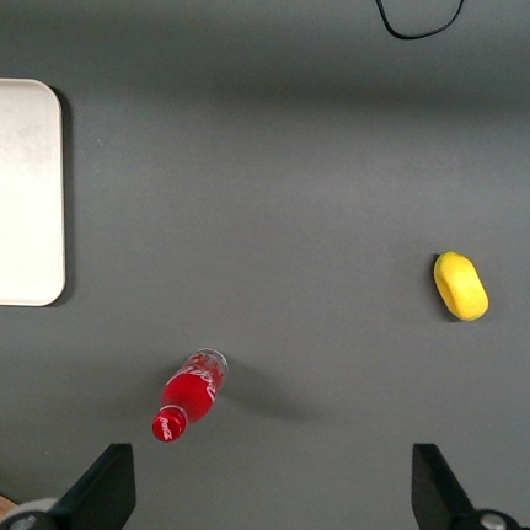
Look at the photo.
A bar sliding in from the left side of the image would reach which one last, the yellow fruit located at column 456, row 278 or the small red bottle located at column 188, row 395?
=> the yellow fruit
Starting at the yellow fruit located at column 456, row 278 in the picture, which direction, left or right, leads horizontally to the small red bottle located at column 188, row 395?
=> left
